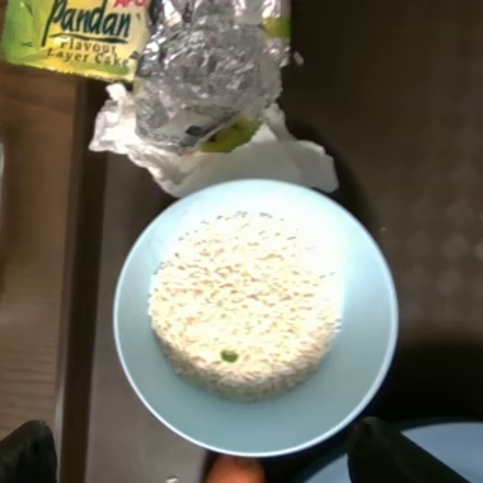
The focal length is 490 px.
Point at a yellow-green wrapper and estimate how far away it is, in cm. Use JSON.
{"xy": [73, 36], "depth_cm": 22.2}
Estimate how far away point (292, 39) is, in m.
0.240
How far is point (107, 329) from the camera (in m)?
0.258
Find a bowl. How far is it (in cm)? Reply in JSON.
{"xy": [270, 427], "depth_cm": 22.4}
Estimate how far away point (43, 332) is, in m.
0.261
